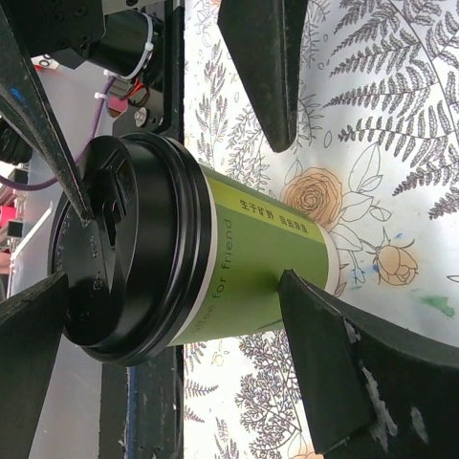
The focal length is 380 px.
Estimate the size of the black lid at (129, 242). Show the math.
Actual size ≈ 8.2 cm
Endpoints: (109, 361), (149, 134)
Size in pixels = √((149 − 109)² + (361 − 134)²) = 230 px
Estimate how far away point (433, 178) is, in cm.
16.0
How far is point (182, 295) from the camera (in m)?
0.12
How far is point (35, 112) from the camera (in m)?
0.12
